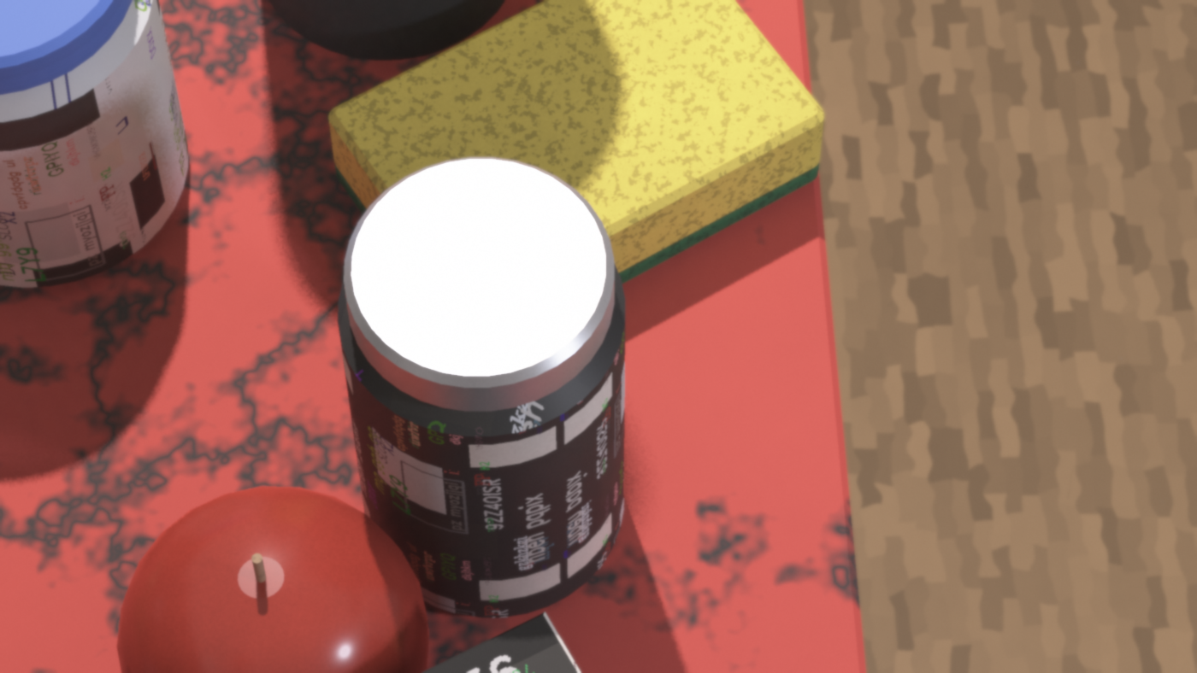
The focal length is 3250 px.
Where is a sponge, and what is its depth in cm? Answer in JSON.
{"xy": [603, 117], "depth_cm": 87.3}
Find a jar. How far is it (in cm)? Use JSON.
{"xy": [487, 382], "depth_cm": 72.8}
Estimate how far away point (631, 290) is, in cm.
88.2
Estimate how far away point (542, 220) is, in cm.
74.8
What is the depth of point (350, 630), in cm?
76.1
